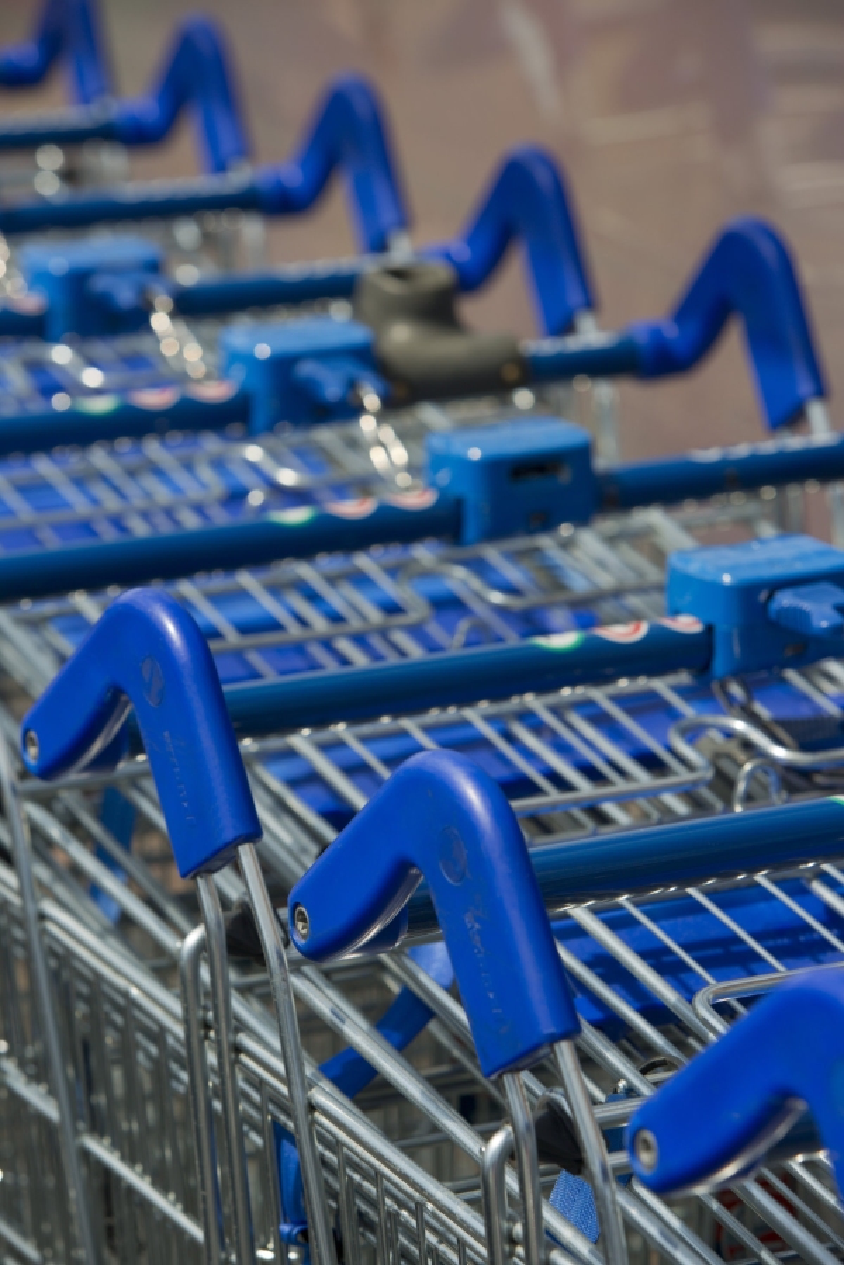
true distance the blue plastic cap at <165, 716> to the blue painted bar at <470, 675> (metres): 0.23
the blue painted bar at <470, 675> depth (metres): 1.62
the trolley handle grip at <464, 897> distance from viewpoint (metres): 1.30
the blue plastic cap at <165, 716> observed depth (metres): 1.45
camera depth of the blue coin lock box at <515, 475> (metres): 1.95
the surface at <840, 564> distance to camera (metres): 1.74
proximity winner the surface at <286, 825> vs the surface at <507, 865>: surface at <507, 865>
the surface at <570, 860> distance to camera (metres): 1.37
